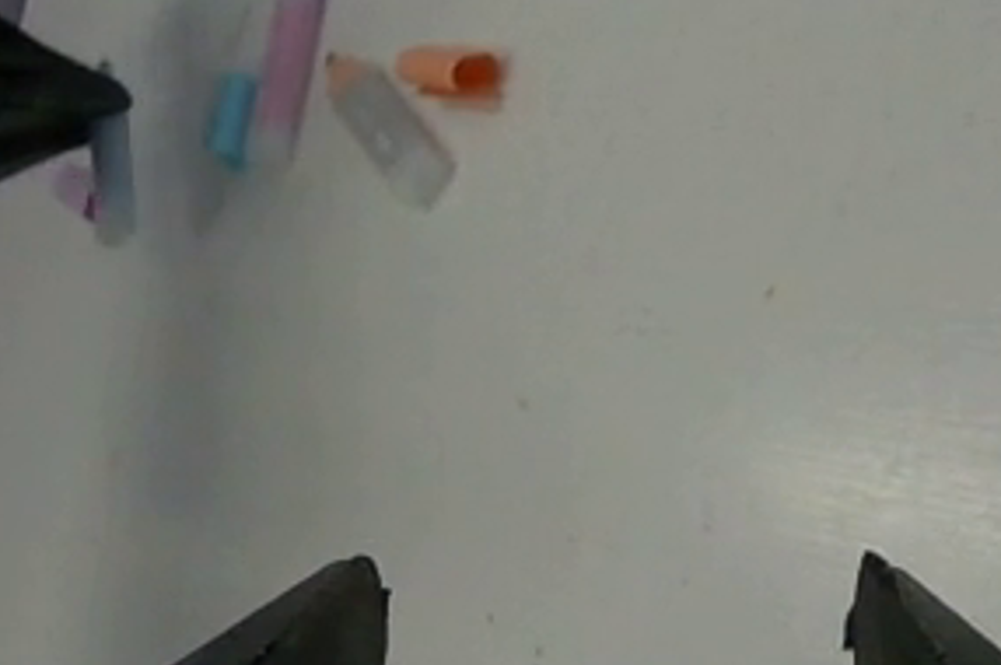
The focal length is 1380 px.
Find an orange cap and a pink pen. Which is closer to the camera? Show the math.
Orange cap: at (467, 78), depth ~ 53.1 cm
Pink pen: at (295, 29), depth ~ 61.6 cm
Compare the depths: 53.1 < 61.6
Closer: orange cap
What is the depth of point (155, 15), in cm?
72.0
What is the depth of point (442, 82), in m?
0.525
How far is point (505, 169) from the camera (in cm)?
52.3
